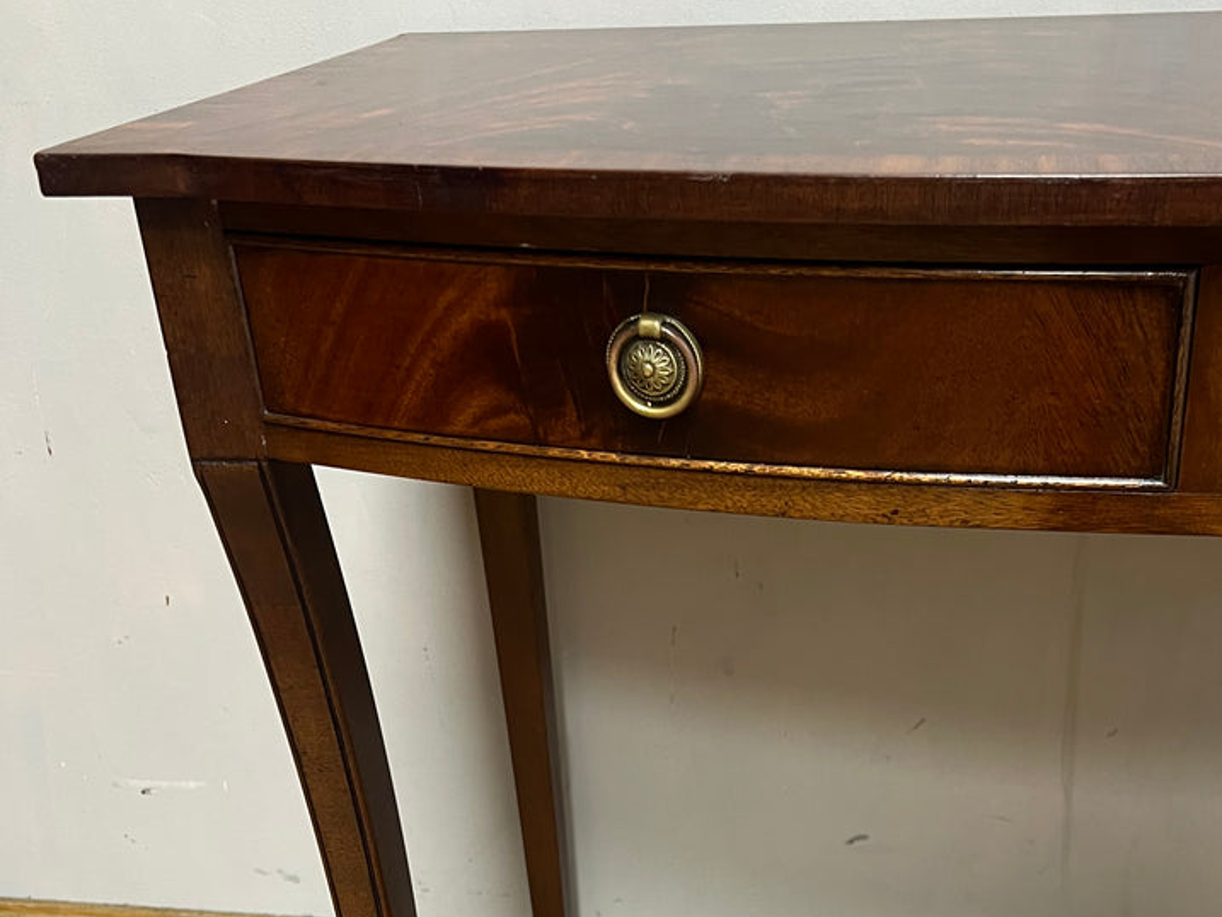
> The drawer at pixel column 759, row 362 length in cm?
42.0 centimetres.
